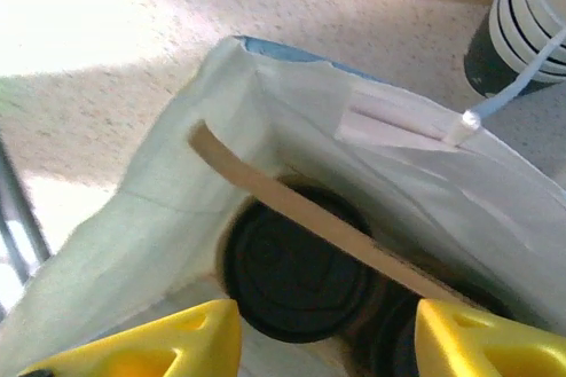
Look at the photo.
Q: Turn this picture through a half turn: is the open paper bag at (182, 186) then on the right or left of it?
A: Right
Q: With pixel columns counted from the left edge, is the centre column minus the open paper bag at (182, 186)'s column positive or negative?
A: Positive
